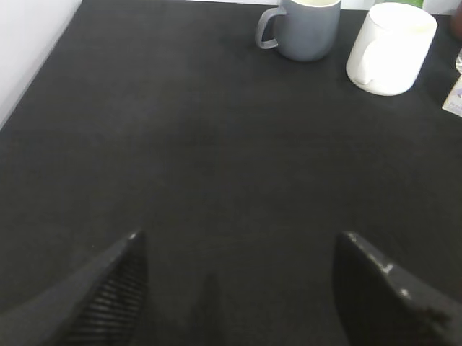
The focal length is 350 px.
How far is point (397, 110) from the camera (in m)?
0.441
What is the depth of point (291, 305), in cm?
27.9
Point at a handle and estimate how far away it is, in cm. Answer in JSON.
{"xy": [265, 45], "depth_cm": 49.7}
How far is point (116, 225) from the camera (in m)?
0.319
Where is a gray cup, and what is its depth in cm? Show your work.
Location: (305, 23)
Edge pixels: (256, 30), (336, 30)
Size in the image = 336 − 256 = 80 px
True size ≈ 11.1 cm
Depth = focal length × true size / size in the image = 350 × 11.1 / 80 = 48.6 cm
